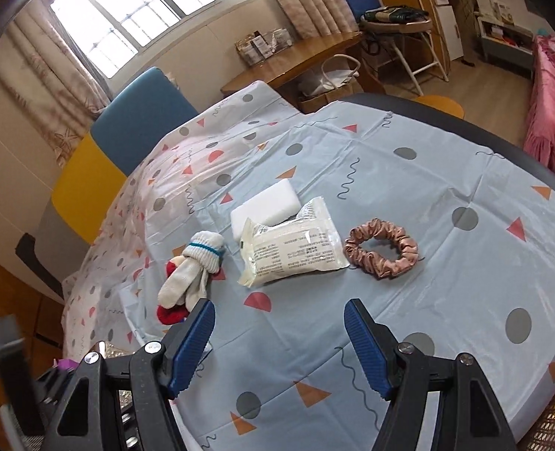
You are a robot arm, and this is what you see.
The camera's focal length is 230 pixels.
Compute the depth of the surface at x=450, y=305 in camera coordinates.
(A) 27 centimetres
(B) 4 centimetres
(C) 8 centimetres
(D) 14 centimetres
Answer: D
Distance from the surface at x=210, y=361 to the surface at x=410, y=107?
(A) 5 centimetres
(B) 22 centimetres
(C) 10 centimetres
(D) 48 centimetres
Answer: D
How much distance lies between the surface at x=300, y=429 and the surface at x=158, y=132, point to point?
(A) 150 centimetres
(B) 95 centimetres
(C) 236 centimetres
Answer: B
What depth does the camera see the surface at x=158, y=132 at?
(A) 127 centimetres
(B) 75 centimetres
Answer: B
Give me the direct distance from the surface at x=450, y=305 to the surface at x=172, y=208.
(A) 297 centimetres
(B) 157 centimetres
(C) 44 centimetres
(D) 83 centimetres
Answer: C
